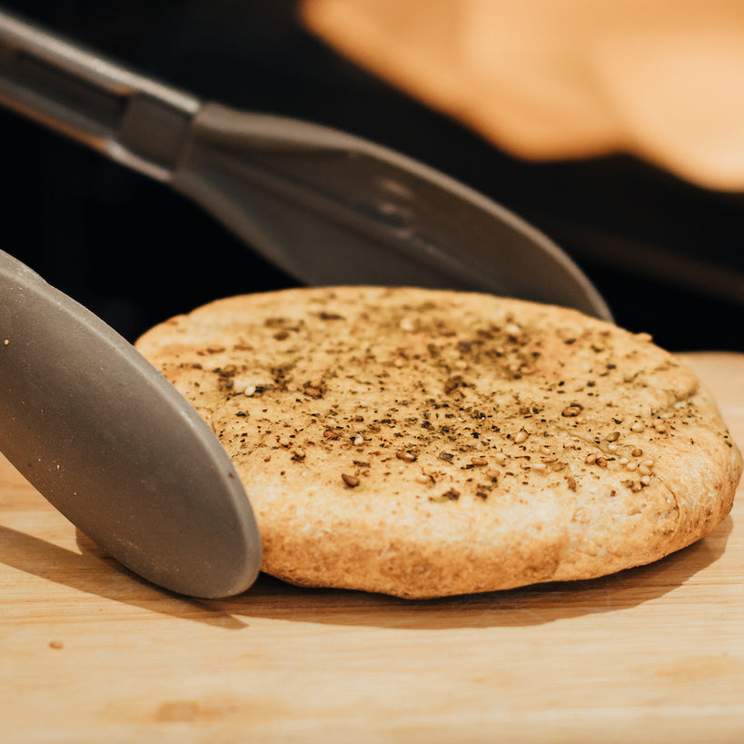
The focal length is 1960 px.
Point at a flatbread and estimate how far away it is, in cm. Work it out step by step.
Position in the image: (451, 439)
Endpoints: (137, 344), (734, 481)
Size in the image = √((734 - 137)² + (481 - 344)²) = 613 px
Actual size ≈ 14.5 cm
Distance = focal length · actual size / size in the image = 1960 · 14.5 / 613 = 46.4 cm
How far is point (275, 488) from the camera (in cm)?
44.4
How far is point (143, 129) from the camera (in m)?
0.53
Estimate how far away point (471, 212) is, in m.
0.53
